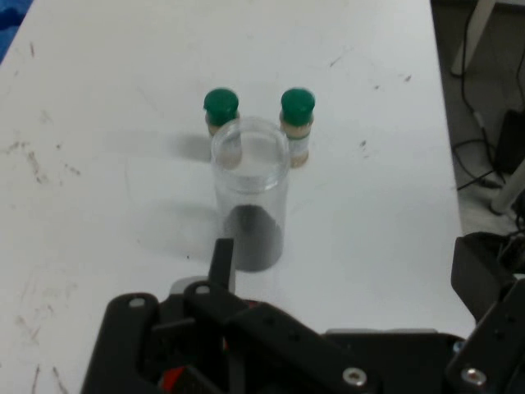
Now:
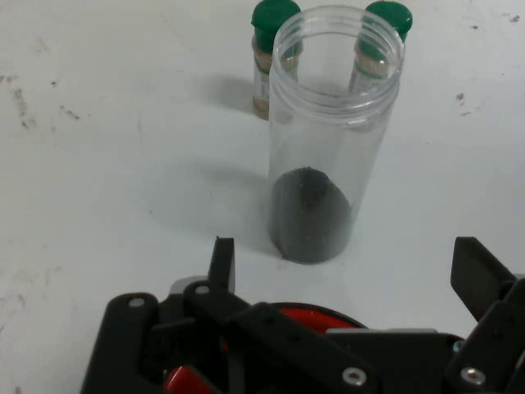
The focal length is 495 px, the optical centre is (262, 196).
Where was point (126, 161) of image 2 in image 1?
[118, 204]
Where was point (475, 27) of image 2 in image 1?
[376, 87]
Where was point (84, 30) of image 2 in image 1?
[78, 102]
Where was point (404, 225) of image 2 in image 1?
[320, 240]
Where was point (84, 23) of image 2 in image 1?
[77, 96]
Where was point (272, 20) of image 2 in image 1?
[218, 106]
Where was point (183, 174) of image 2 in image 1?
[161, 212]
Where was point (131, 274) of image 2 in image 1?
[127, 287]
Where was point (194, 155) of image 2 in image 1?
[168, 197]
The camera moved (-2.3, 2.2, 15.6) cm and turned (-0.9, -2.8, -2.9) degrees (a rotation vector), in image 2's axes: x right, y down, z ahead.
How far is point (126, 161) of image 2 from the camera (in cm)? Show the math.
Same point in image 1: (118, 204)
Lens distortion: small
Corrected for the turn = (118, 204) rotated by (0.9, 2.8, 2.9) degrees = (144, 190)
Disparity in y = 190 - 161 = 29 px
Pixels from centre = 190 - 196 = -6 px
Depth = (focal length · move down - pixels from centre · move ahead) / disparity = (495 · 2.2 - (-6) · 15.6) / 29 = (1089 - (-93.6)) / 29 = 1182.6 / 29 = 40.8 cm
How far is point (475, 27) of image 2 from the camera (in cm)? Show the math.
Same point in image 1: (376, 87)
Lens distortion: small
Corrected for the turn = (376, 87) rotated by (0.9, 2.8, 2.9) degrees = (408, 84)
Disparity in x = 408 - 475 = -67 px
Pixels from centre = 408 - 262 = 146 px
Depth = (focal length · move right - pixels from centre · move ahead) / disparity = (495 · (-2.3) - 146 · 15.6) / (-67) = (-1138.5 - 2277.6) / (-67) = -3416.1 / (-67) = 51.0 cm
